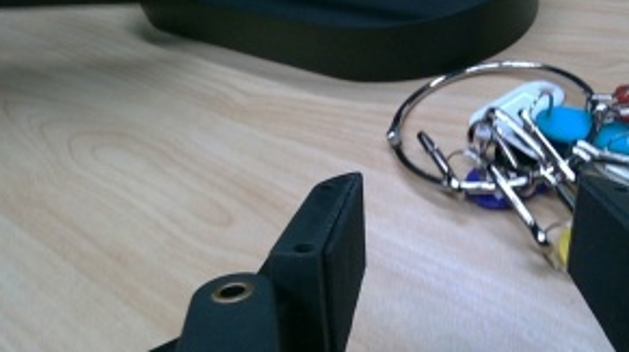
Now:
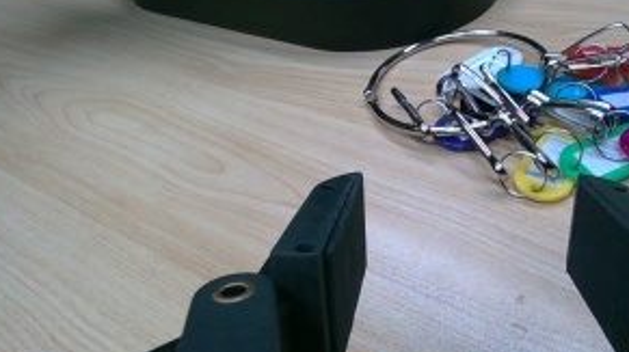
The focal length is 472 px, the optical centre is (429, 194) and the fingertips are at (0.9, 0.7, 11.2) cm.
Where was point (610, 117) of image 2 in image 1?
out of view
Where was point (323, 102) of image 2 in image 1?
[341, 143]
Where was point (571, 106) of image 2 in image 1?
[626, 165]
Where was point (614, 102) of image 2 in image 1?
out of view
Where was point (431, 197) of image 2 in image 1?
[463, 268]
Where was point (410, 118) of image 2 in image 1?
[439, 170]
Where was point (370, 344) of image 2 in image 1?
out of view
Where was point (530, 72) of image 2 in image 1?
[575, 116]
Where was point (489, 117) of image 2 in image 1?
[529, 173]
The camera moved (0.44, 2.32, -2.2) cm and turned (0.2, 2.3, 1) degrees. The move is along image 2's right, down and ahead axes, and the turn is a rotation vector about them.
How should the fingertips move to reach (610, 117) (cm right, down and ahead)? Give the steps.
Match in image 1: out of view, so can't triangulate
Estimated depth ≈ 17.3 cm
Right of the camera = (x - centre x) * depth / focal length = (610 - 429) * 17.3 / 472 = 6.6 cm
Down from the camera = (y - centre y) * depth / focal length = (117 - 194) * 17.3 / 472 = -2.8 cm
From the fingertips = (right, down, depth) - fingertips = (6.6, -2.8, 17.3) - (0.9, 0.7, 11.2) = (5.7, -3.5, 6.1) cm
If I closed now, would that point be between the fingertips? no
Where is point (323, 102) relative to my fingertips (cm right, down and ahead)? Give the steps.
Match in image 1: (341, 143)
Lens distortion: small
Corrected for the turn = (341, 143) rotated by (-0.2, -2.3, -1) degrees = (320, 146)
Disparity in y = 146 - 102 = 44 px
Pixels from centre = 146 - 194 = -48 px
Depth = (focal length * move down - pixels from centre * move ahead) / disparity = (472 * 2.32 - (-48) * (-2.2)) / 44 = (1095.04 - 105.6) / 44 = 989.44 / 44 = 22.5 cm
Right of the camera = (x - centre x) * depth / focal length = (323 - 429) * 22.5 / 472 = -5.1 cm
Down from the camera = (y - centre y) * depth / focal length = (102 - 194) * 22.5 / 472 = -4.4 cm
From the fingertips = (right, down, depth) - fingertips = (-5.1, -4.4, 22.5) - (0.9, 0.7, 11.2) = (-6.0, -5.1, 11.3) cm
If I closed now, would that point be between the fingertips? no
